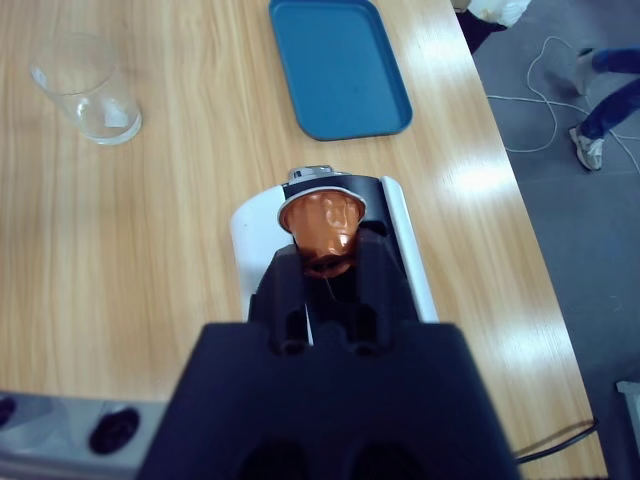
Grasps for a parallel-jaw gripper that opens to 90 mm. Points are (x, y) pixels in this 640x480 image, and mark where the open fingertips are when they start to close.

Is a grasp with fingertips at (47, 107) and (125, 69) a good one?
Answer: Yes

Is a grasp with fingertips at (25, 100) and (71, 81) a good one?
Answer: Yes

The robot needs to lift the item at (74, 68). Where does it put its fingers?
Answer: [[39, 96], [121, 62]]

